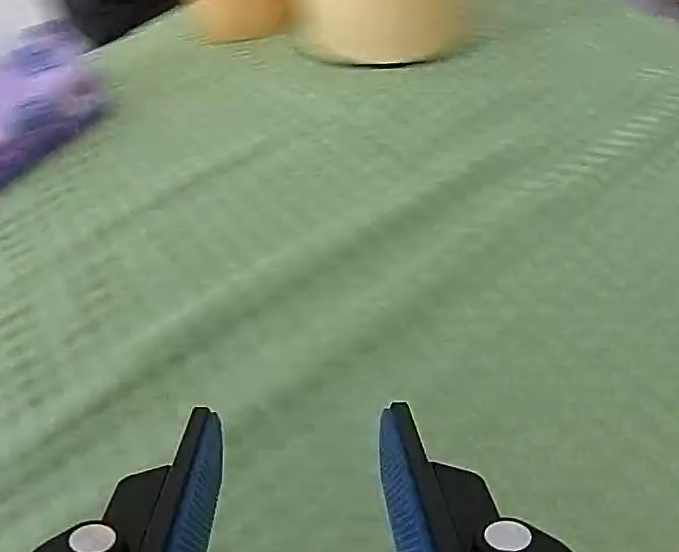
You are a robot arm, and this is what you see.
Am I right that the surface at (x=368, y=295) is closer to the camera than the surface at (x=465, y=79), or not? yes
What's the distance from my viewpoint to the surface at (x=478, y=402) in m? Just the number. 0.254
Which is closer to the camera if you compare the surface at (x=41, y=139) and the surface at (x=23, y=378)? surface at (x=23, y=378)
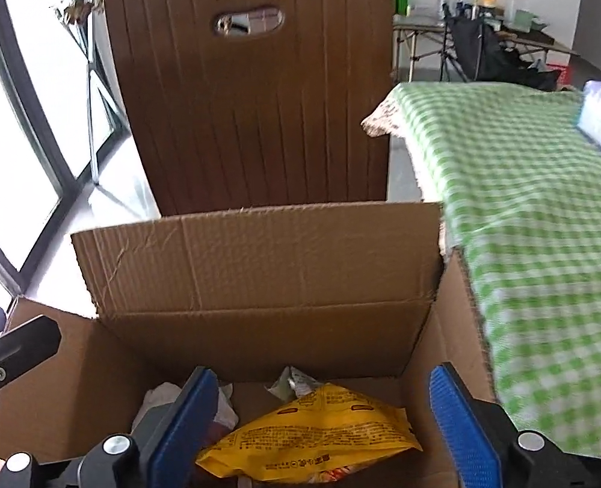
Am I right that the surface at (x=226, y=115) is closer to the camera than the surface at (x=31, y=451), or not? no
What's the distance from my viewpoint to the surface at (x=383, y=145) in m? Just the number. 0.505
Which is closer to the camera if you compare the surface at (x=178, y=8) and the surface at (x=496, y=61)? surface at (x=178, y=8)
